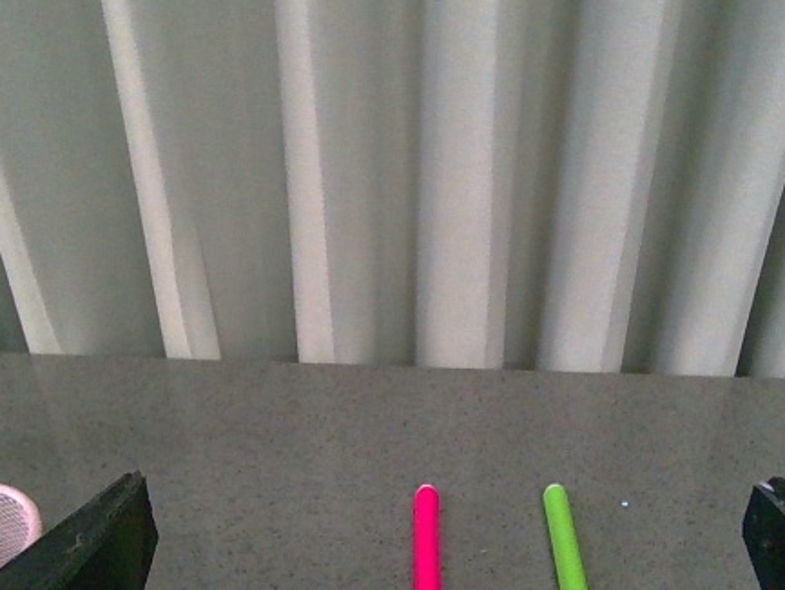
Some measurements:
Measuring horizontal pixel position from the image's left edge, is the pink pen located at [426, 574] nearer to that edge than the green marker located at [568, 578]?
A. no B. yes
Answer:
B
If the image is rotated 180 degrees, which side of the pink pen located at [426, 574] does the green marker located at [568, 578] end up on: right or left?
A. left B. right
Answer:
A
